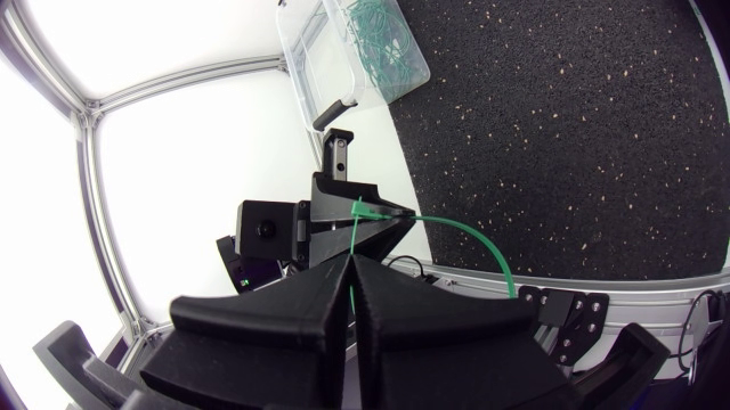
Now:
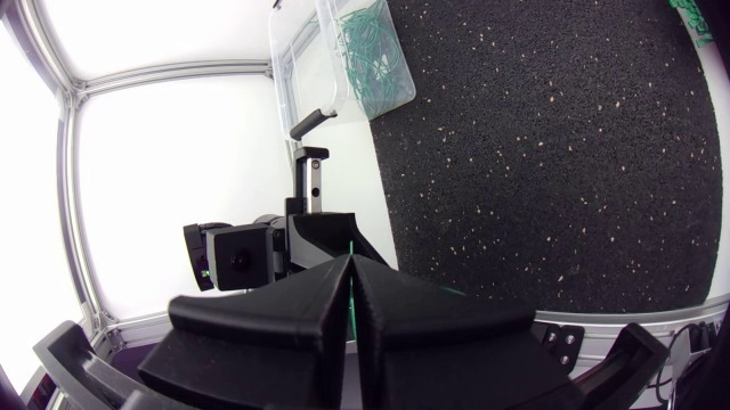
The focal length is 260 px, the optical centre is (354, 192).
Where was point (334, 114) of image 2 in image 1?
[355, 103]
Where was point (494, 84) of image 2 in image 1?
[505, 60]
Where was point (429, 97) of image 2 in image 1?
[444, 77]
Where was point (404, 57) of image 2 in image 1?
[414, 40]
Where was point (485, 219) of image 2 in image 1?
[508, 192]
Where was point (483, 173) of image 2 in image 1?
[502, 147]
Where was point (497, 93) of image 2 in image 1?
[509, 69]
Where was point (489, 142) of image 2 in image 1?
[506, 117]
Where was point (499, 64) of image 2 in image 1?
[507, 40]
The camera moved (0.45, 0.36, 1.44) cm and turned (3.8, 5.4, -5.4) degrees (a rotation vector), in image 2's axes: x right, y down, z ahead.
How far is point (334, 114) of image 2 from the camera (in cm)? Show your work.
Same point in image 1: (355, 103)
Lens distortion: small
Corrected for the turn = (355, 103) rotated by (-3.8, -5.4, 5.4) degrees = (338, 121)
Disparity in y = 121 − 114 = 7 px, too small to triangulate
Depth by eye ≈ 31.6 cm
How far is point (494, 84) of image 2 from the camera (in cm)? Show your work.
Same point in image 1: (505, 60)
Lens distortion: too large to triangulate
Depth by eye ≈ 29.2 cm
